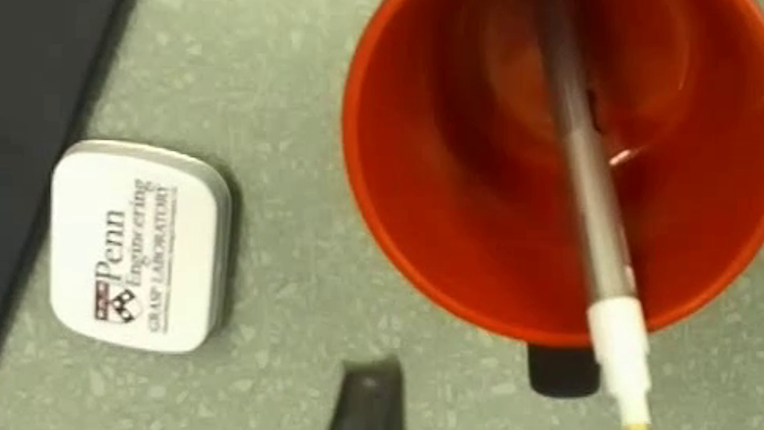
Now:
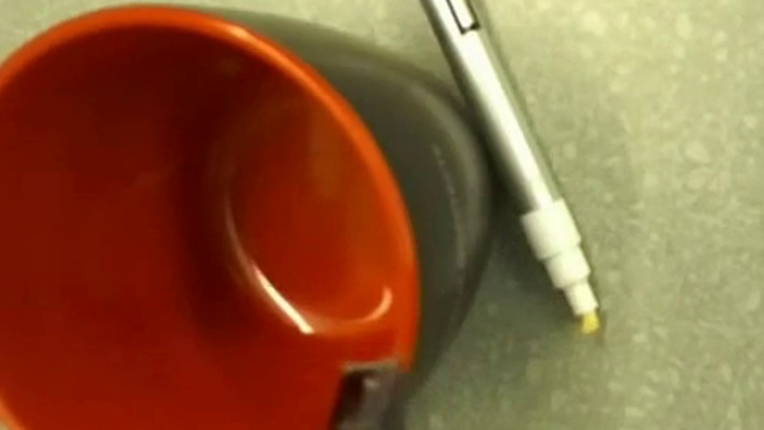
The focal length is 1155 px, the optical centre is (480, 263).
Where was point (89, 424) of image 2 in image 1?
[474, 275]
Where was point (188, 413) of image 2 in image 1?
[524, 251]
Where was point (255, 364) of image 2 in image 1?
[535, 201]
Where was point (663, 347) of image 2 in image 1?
out of view
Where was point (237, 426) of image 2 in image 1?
[561, 253]
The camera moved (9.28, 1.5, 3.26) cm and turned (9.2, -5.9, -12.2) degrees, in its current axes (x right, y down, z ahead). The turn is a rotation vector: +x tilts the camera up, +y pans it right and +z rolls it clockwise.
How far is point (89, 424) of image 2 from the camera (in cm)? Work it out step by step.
Same point in image 1: (474, 275)
Lens distortion: small
Without the rotation = (474, 275) rotated by (-9.2, 5.9, 12.2) degrees = (571, 473)
Shift in x = 571 - 89 = 482 px
Pixels from centre = 571 - 480 = 91 px
Depth = (focal length × move right - pixels from centre × move ahead) / shift = (1155 × 9.28 - 91 × 3.26) / 482 = (10718.4 - 296.66) / 482 = 10421.74 / 482 = 21.6 cm
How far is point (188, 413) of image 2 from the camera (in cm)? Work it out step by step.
Same point in image 1: (524, 251)
Lens distortion: small
Without the rotation = (524, 251) rotated by (-9.2, 5.9, 12.2) degrees = (626, 460)
Shift in x = 626 - 188 = 438 px
Pixels from centre = 626 - 480 = 146 px
Depth = (focal length × move right - pixels from centre × move ahead) / shift = (1155 × 9.28 - 146 × 3.26) / 438 = (10718.4 - 475.96) / 438 = 10242.44 / 438 = 23.4 cm
